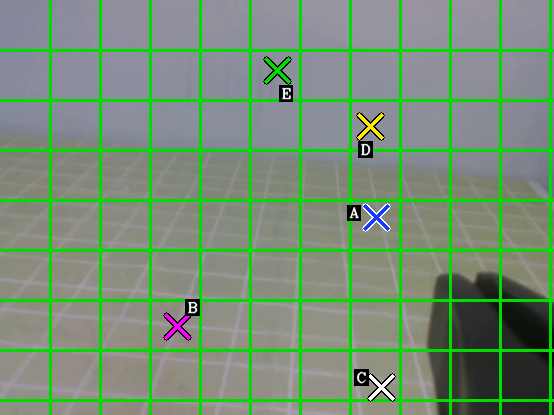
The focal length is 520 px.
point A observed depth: 0.662m.
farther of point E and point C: Point E.
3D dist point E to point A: 0.249m.
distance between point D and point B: 0.448m.
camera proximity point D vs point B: Point B.
